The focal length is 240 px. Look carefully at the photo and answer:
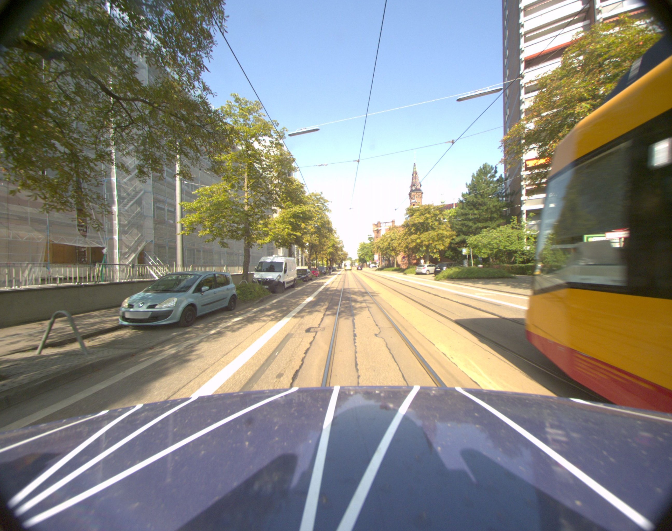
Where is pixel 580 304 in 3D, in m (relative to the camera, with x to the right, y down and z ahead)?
(8.73, 1.30, 8.46)

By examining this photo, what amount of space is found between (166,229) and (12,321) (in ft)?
66.0

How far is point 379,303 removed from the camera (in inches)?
391

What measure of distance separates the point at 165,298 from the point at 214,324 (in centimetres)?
170

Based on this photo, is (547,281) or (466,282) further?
(466,282)

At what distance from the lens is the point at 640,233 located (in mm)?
2033

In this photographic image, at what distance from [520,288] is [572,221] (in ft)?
47.3

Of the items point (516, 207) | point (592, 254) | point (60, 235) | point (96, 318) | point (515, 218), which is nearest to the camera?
point (96, 318)

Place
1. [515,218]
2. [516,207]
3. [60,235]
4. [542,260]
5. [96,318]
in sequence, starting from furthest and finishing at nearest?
[516,207]
[515,218]
[542,260]
[60,235]
[96,318]

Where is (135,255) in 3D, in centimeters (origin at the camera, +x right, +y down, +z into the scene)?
(-1521, -96, 1781)

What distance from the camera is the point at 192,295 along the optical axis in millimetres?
7052

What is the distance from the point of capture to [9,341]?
5.61m

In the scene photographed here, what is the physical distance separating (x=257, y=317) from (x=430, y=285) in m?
12.8

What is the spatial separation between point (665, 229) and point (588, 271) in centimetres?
2147

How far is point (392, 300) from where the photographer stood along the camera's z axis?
10544 millimetres

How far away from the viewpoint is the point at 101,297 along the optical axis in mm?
8840

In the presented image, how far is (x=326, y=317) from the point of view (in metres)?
7.68

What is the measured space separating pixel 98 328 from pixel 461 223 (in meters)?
36.6

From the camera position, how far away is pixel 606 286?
31.3 feet

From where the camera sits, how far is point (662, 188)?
1.87 meters

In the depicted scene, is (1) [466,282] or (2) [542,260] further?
(2) [542,260]

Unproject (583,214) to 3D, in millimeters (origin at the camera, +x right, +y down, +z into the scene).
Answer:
(21994, -4797, 21083)

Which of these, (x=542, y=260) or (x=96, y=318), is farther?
(x=542, y=260)
